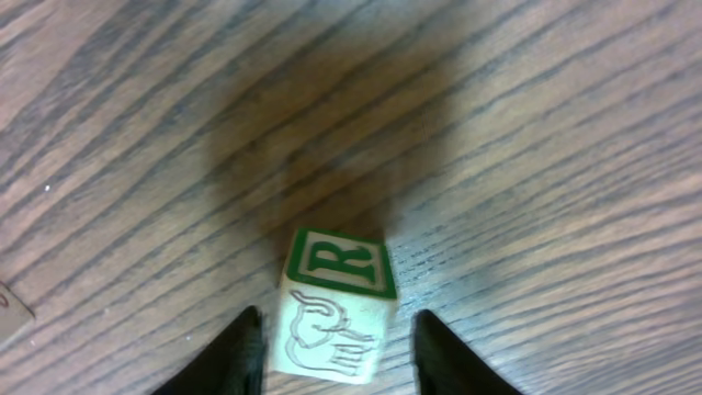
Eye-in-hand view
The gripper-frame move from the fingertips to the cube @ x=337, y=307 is 0.2 centimetres to the left, 0.8 centimetres up and 0.2 centimetres back.
